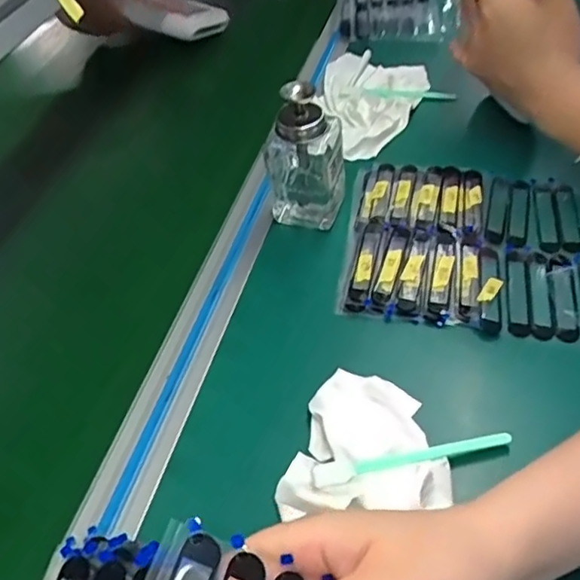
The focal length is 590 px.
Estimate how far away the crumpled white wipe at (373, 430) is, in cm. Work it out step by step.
Edge pixels: (275, 489), (452, 489)
Real span parallel to the image plane ≈ 10.6 cm
Span in pixels = 452 − 275 = 177 px
Depth = focal length × real span / span in pixels = 590 × 10.6 / 177 = 35.3 cm
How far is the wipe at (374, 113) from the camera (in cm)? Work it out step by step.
Edge pixels: (316, 101), (420, 101)
Real span parallel to the image plane ≈ 10.8 cm
Span in pixels = 420 − 316 = 104 px
Depth = focal length × real span / span in pixels = 590 × 10.8 / 104 = 61.3 cm
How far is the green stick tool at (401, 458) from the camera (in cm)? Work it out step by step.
Edge pixels: (314, 477), (510, 442)
Real span parallel to the image plane ≈ 11.8 cm
Span in pixels = √((510 − 314)² + (477 − 442)²) = 199 px
Depth = focal length × real span / span in pixels = 590 × 11.8 / 199 = 35.0 cm
